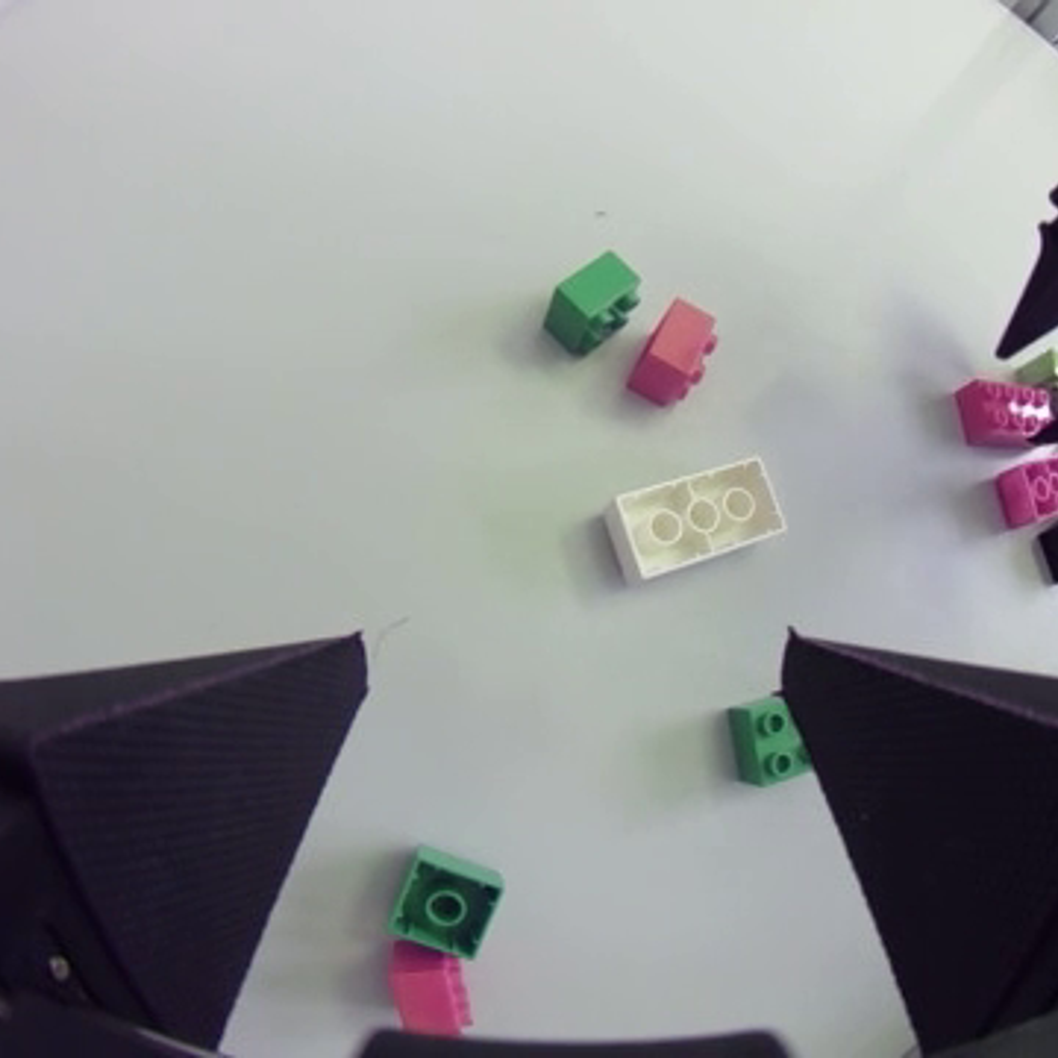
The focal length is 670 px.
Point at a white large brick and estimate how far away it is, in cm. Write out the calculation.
Position in the image: (695, 521)
Edge pixels: (680, 477), (708, 561)
Size in pixels = √((708 − 680)² + (561 − 477)²) = 89 px
Actual size ≈ 3.3 cm
Depth = focal length × actual size / size in pixels = 670 × 3.3 / 89 = 24.8 cm
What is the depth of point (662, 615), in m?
0.253
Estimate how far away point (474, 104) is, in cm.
31.2
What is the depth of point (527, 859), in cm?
21.5
